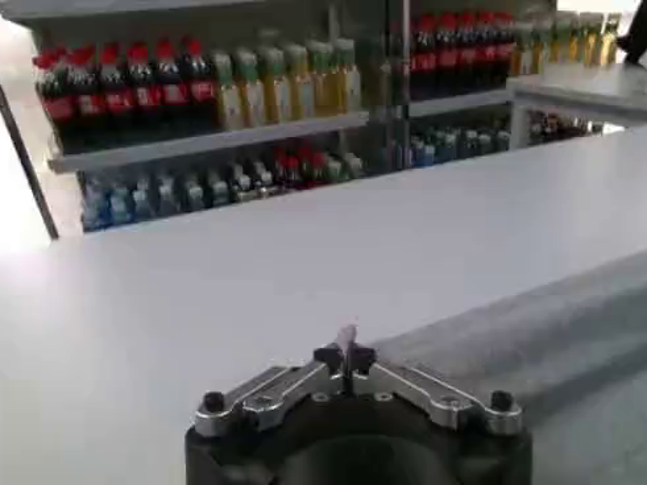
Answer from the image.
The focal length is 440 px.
1. Depth ordering question: point (160, 425) in front of point (447, 59) relative to the camera? (Y/N)
Y
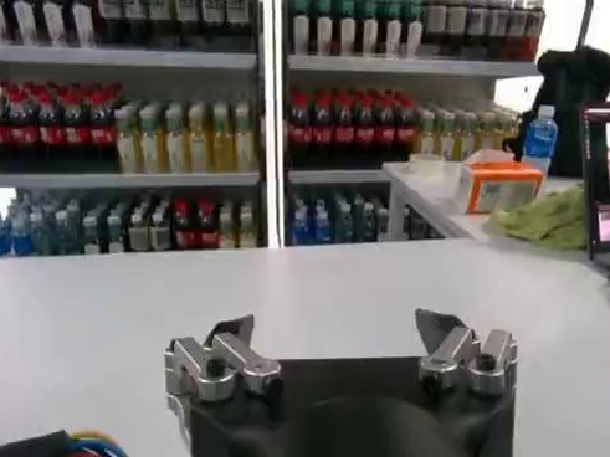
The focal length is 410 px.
2. Depth ordering question: point (150, 368) in front of point (557, 282) relative to the camera? (Y/N)
Y
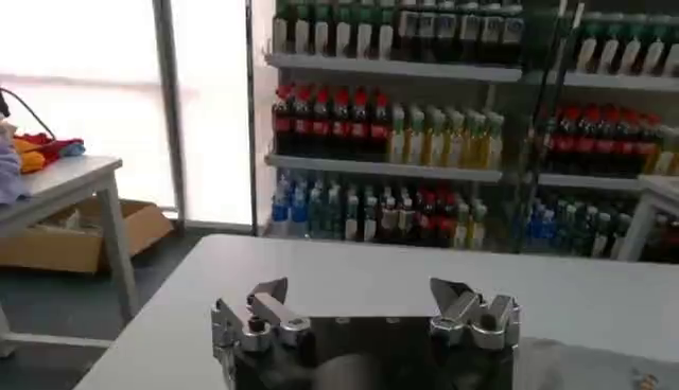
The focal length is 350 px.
3. Depth ordering question: point (433, 125) in front of point (560, 19) relative to the camera? (Y/N)
N
